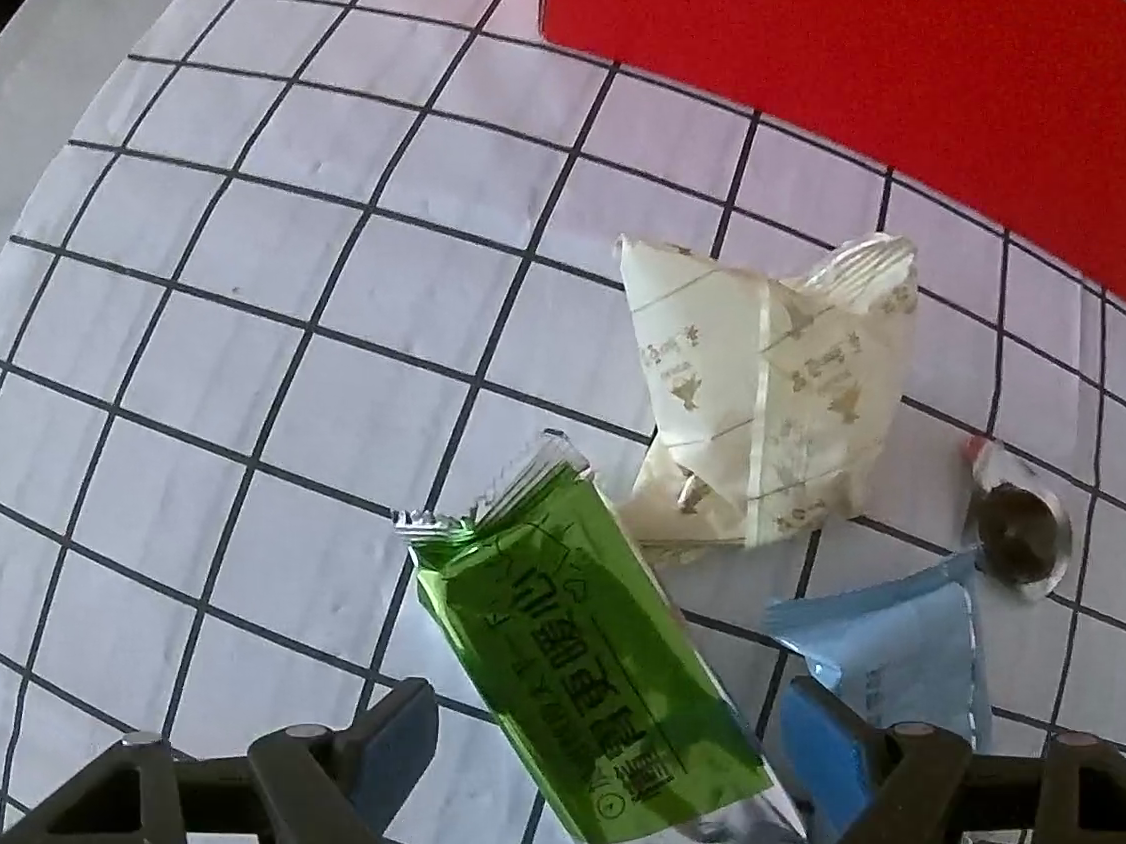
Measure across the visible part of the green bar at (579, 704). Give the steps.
Physical size ≈ 4.4 cm
Opposite edges: (512, 746), (690, 638)
Size in pixels = √((690 - 512)² + (746 - 638)²) = 208 px
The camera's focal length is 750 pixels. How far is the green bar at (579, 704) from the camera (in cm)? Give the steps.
Distance from the camera = focal length · physical size / size in pixels = 750 · 4.4 / 208 = 15.9 cm
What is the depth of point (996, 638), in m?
0.193
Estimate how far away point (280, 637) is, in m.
0.167
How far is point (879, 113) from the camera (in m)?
0.190
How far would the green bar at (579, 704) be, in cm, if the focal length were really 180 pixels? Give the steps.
Distance from the camera = focal length · physical size / size in pixels = 180 · 4.4 / 208 = 3.8 cm
